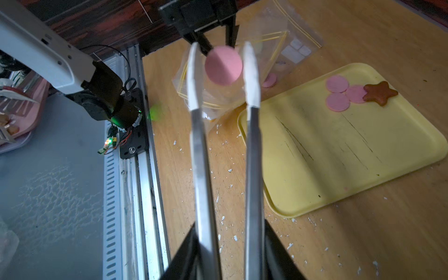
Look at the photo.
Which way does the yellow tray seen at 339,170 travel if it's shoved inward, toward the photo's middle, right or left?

left

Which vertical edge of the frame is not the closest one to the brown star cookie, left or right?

left

